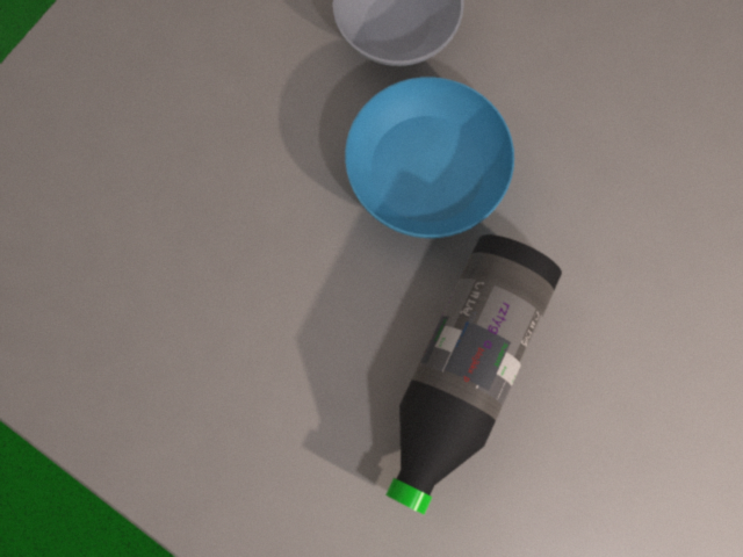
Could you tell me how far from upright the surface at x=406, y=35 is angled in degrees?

90°

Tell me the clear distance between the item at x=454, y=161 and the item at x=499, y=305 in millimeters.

9 millimetres

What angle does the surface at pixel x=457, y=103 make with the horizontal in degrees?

51°

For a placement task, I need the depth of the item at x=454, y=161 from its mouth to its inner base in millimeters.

29 millimetres

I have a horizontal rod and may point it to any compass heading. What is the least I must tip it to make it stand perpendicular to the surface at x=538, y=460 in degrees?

90°

